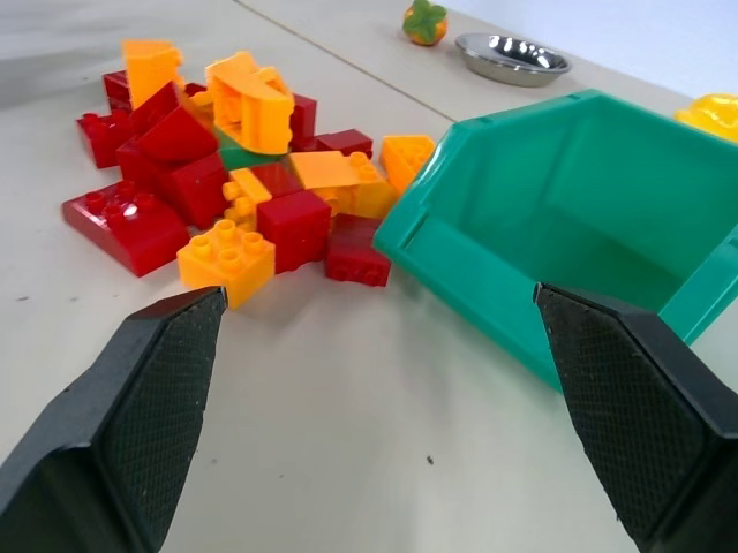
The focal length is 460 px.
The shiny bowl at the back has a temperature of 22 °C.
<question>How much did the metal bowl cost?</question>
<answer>The photo can't show what the metal bowl cost, so I can't tell.</answer>
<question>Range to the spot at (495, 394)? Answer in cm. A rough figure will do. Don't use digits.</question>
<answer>nineteen centimetres</answer>
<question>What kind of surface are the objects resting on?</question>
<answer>They are resting on a pale, flat tabletop with a few small dark marks.</answer>
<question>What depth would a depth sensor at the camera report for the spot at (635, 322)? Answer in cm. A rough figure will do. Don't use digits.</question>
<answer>seven centimetres</answer>
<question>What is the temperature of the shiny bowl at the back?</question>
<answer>22 °C</answer>
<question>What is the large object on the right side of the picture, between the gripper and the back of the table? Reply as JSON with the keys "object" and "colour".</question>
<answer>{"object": "plastic bin", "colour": "green"}</answer>
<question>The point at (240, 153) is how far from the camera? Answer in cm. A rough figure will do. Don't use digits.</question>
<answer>twenty-four centimetres</answer>
